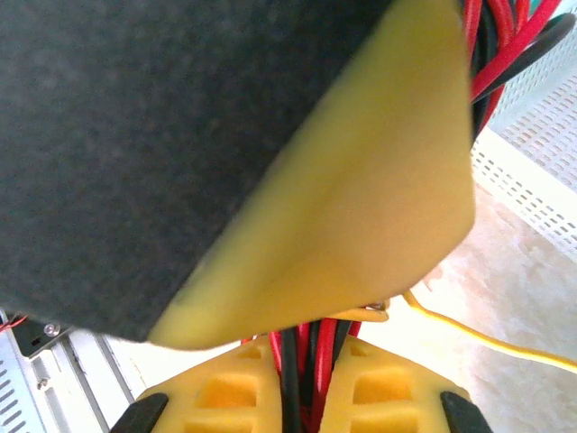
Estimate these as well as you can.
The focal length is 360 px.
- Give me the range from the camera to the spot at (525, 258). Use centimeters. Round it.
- 35 cm
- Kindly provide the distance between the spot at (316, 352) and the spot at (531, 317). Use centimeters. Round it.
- 34 cm
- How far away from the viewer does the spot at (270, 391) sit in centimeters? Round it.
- 6 cm
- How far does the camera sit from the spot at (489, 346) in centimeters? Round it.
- 32 cm
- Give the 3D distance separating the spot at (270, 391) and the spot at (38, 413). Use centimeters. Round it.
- 38 cm
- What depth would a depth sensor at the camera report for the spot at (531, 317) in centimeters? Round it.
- 33 cm
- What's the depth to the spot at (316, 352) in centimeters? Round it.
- 7 cm
